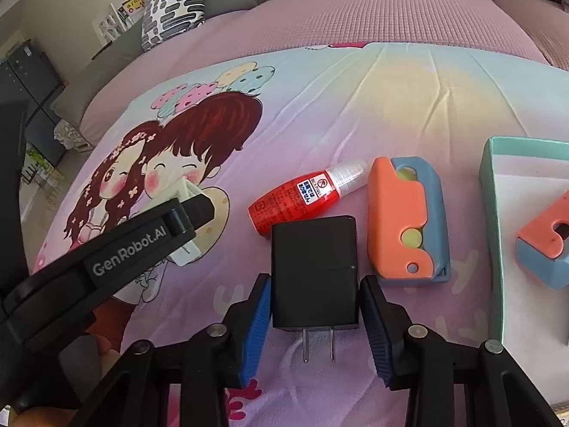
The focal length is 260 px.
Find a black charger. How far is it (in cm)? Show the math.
Location: (314, 273)
Edges: (272, 289), (358, 288)
Span in pixels = √((358 − 272)² + (289 − 288)²) = 86 px
Actual span ≈ 3.7 cm
Distance = focal length × actual span / span in pixels = 260 × 3.7 / 86 = 11.2 cm
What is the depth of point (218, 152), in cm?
21.2
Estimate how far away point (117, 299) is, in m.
0.16
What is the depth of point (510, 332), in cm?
8.8
